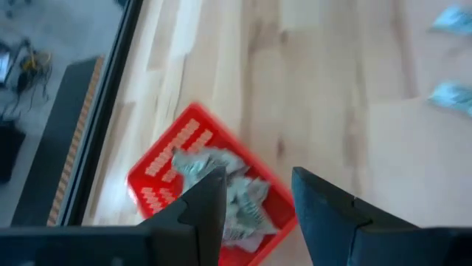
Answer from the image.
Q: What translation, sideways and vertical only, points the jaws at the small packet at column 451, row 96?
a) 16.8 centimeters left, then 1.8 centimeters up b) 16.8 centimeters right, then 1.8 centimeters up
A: b) 16.8 centimeters right, then 1.8 centimeters up
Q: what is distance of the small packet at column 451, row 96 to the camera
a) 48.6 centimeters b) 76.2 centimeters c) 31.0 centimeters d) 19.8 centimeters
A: d) 19.8 centimeters
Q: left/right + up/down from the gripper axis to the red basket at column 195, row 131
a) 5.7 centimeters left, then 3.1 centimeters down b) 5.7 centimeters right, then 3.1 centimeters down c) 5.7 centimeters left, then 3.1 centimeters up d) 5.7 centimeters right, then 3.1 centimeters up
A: a) 5.7 centimeters left, then 3.1 centimeters down
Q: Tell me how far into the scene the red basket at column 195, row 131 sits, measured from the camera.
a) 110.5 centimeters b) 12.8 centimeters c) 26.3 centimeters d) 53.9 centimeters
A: c) 26.3 centimeters
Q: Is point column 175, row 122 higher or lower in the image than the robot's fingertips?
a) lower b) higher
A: b) higher
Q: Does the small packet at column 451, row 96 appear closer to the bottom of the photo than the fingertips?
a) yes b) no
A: b) no
